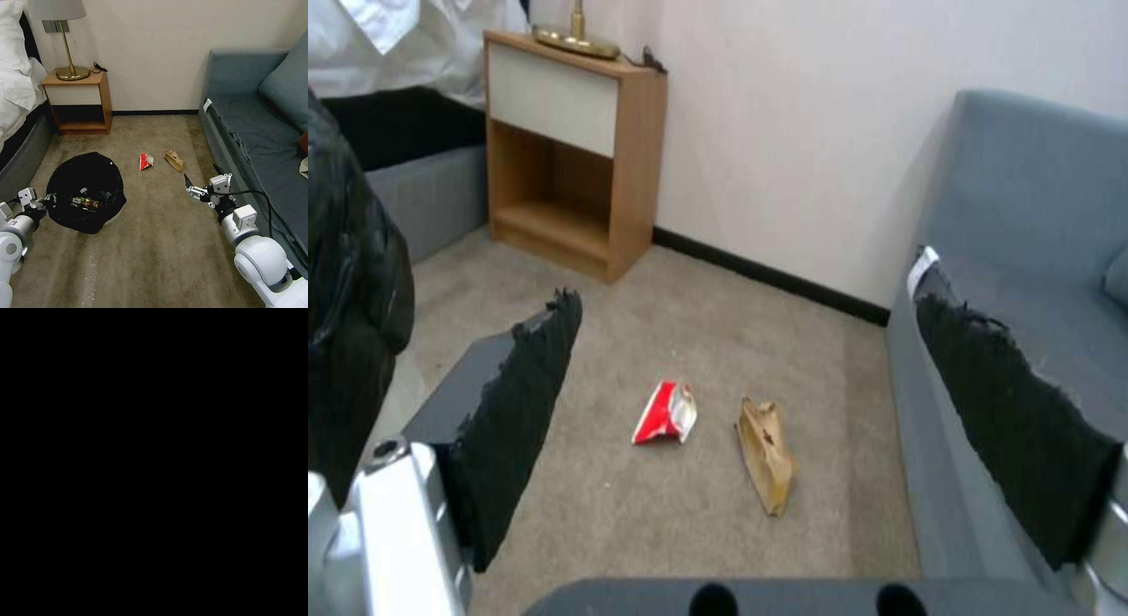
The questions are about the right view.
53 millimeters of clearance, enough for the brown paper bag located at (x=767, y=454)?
No.
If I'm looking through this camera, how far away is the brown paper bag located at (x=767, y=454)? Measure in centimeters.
It's about 76 centimeters away.
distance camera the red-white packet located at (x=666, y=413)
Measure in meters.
The camera is 0.83 meters from the red-white packet located at (x=666, y=413).
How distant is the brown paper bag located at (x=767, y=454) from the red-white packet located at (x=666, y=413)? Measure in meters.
Approximately 0.21 meters.
